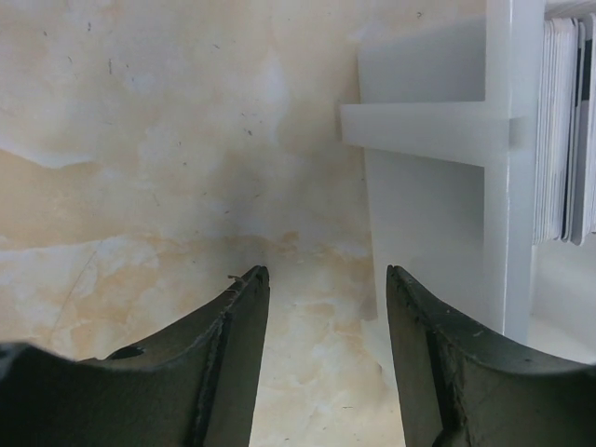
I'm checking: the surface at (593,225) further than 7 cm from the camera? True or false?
true
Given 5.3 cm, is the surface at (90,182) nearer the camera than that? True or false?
false
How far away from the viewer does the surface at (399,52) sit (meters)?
approx. 0.129 m
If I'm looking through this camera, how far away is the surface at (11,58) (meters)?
approx. 0.113 m
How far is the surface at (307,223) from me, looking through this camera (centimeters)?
approx. 15.7 cm
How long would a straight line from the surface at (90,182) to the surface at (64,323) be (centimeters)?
approx. 4.7 cm
